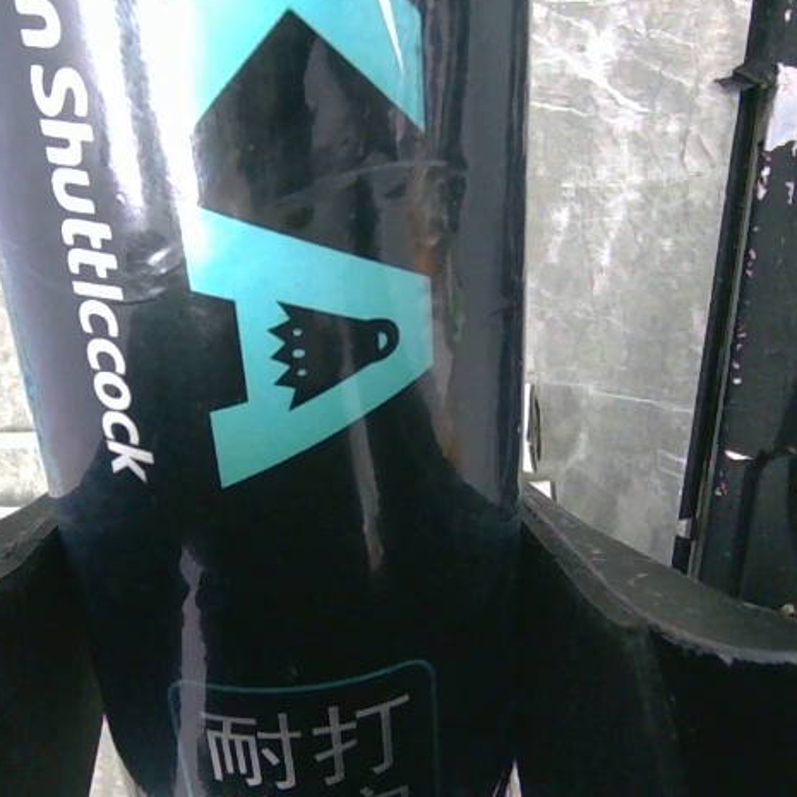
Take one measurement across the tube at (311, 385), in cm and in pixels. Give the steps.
Actual size ≈ 5.8 cm
Endpoints: (26, 385), (520, 385)
Apparent size = 520 - 26 = 494 px
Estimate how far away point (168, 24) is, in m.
0.060
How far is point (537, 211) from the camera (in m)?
0.276
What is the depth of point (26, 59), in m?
0.065
